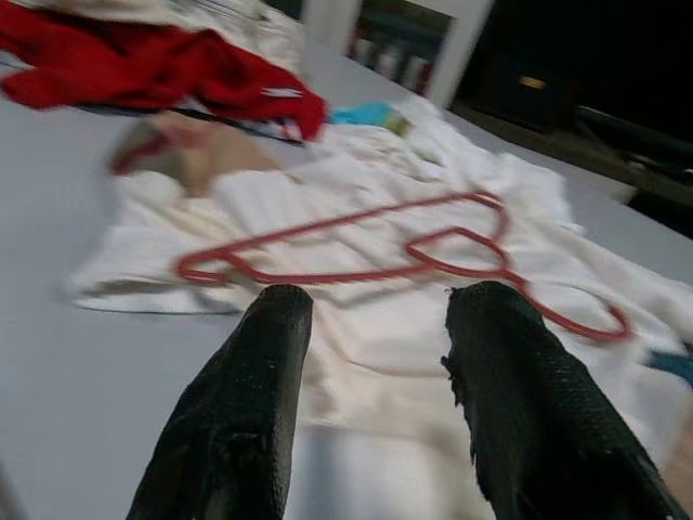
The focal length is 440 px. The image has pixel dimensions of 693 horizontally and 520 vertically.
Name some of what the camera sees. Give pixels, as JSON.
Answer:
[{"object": "hanger", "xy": [357, 255]}]

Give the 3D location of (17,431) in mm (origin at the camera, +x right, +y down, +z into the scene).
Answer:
(-135, 72, 178)

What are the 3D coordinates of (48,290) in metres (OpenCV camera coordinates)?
(-0.162, 0.019, 0.235)

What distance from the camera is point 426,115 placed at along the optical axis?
534mm

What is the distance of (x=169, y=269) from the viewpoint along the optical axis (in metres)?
0.24

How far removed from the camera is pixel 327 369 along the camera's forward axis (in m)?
0.23

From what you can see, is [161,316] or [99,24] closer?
[161,316]

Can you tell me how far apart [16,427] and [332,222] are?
8.64 inches

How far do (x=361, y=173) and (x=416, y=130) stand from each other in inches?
5.07

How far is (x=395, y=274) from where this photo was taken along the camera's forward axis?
0.27 meters

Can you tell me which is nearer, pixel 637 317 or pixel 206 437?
pixel 206 437

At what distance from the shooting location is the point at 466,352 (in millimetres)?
94

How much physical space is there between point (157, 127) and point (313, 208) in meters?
0.14

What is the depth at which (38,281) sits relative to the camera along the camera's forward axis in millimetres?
238

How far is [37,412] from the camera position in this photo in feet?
0.61

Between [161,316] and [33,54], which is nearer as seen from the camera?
[161,316]

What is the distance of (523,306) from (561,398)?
0.03 m

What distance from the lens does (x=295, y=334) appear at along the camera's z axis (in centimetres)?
8.4
